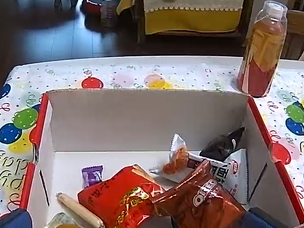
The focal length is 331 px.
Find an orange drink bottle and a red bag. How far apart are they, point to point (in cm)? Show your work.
Orange drink bottle: at (263, 51), depth ~ 55.9 cm
Red bag: at (122, 203), depth ~ 35.7 cm
Gap in the image plane ~ 33.4 cm
Depth gap = 55.9 - 35.7 = 20.2 cm
Distance = sqrt(gap in the image plane**2 + depth gap**2) = sqrt(33.4**2 + 20.2**2) = 39.0 cm
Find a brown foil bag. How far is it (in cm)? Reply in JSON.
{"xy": [201, 207], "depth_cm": 34.0}
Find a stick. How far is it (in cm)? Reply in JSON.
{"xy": [80, 214], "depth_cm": 38.5}
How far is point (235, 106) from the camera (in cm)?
44.8
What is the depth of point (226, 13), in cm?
206.1
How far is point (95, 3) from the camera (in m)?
2.476
